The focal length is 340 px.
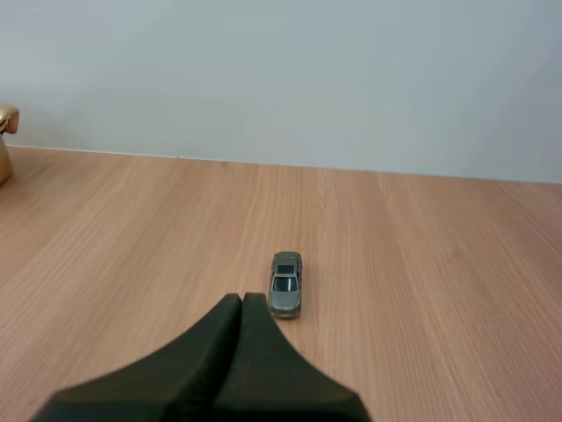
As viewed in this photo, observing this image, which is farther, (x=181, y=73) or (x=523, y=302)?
(x=181, y=73)

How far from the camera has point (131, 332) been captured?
255 millimetres

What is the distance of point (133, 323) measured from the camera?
0.859ft

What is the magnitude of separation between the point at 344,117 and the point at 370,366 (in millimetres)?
310

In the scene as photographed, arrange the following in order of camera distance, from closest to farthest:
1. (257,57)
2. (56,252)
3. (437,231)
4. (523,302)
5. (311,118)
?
1. (523,302)
2. (56,252)
3. (437,231)
4. (257,57)
5. (311,118)

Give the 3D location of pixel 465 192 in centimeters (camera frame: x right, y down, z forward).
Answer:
(24.1, -3.0, 44.7)

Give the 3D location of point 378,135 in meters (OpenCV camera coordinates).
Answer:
(0.128, -0.105, 0.454)

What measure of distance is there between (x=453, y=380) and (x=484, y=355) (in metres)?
0.04

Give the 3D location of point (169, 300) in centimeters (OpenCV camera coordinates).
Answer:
(-9.5, 7.1, 28.2)

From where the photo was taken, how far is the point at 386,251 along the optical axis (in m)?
0.34

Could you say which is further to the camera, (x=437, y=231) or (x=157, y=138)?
(x=157, y=138)

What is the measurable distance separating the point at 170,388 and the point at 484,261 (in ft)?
1.17

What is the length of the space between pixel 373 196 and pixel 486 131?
0.574 feet

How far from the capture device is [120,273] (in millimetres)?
304

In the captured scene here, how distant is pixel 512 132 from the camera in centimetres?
43.9

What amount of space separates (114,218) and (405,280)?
307mm

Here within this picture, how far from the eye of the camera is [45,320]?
10.27 inches

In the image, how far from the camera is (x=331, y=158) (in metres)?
0.48

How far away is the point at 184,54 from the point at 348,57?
0.20m

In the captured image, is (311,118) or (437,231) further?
(311,118)

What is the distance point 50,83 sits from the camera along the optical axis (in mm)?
446

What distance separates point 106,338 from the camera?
0.25 metres

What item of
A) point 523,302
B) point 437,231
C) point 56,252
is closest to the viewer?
point 523,302
